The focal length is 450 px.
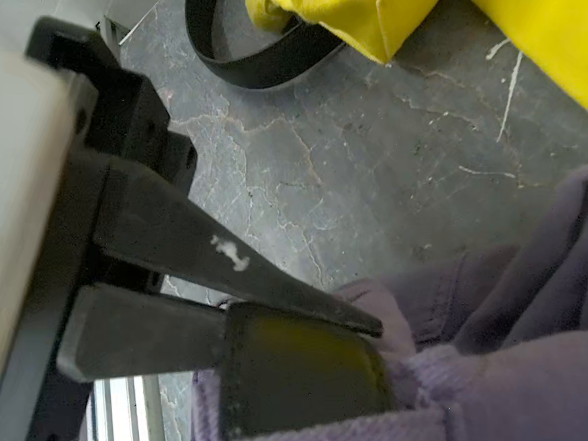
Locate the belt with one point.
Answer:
[296, 377]

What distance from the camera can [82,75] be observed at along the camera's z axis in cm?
12.3

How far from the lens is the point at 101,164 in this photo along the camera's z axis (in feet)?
0.365

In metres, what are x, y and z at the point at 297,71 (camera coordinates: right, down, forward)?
(0.003, -0.105, 0.367)

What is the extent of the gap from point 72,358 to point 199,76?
1.281ft

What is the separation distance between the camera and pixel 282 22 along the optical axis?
392 mm

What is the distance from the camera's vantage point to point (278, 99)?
38.1 cm

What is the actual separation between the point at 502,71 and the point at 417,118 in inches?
2.09

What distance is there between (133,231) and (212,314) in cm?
2.7

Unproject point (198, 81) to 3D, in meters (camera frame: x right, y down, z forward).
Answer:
(-0.092, -0.121, 0.456)

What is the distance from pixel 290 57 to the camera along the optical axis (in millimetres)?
356

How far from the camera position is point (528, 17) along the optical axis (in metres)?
0.272

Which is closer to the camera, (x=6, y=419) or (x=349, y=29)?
(x=6, y=419)

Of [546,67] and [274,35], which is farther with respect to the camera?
[274,35]

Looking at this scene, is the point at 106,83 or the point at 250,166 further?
the point at 250,166

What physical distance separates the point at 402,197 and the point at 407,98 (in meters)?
0.067

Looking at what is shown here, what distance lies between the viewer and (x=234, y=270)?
0.112m

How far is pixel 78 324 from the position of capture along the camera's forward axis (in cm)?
10.2
